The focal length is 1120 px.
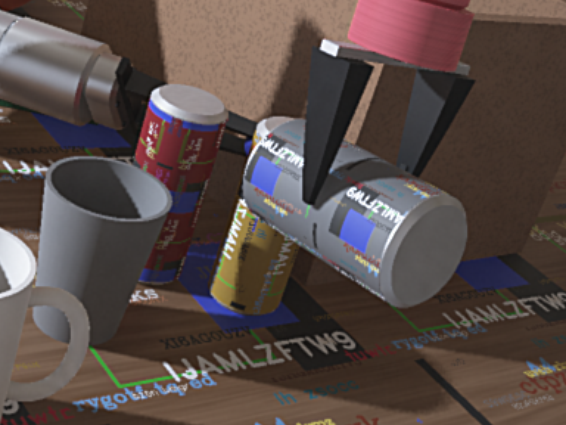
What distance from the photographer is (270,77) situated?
855 mm

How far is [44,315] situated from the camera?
2.276ft

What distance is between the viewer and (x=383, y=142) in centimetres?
80.8

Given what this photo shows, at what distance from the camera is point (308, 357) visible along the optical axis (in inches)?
29.99

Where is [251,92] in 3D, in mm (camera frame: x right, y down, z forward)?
(-25, -94, 875)

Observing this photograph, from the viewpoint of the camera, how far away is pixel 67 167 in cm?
69.4

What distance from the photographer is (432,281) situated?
60.3cm

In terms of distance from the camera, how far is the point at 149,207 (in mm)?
707

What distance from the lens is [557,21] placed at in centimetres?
86.7

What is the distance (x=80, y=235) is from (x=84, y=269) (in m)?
0.024

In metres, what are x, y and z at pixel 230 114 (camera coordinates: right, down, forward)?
(-0.038, -0.070, 0.803)

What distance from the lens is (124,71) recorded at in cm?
78.6

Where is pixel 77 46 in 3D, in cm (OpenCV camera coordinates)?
(-15.1, -12.1, 81.6)
